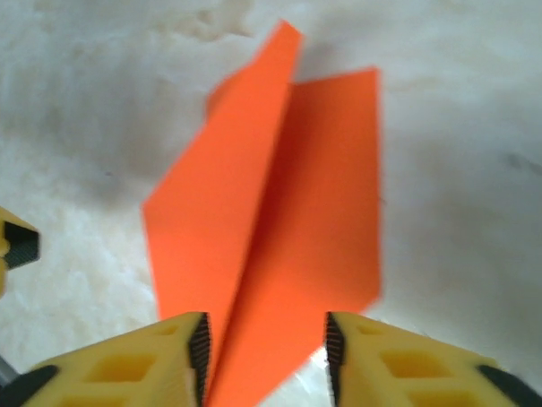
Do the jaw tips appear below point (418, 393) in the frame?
No.
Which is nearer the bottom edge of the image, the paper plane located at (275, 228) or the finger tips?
The finger tips.
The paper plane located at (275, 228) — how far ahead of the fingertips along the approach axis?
Approximately 3 in.
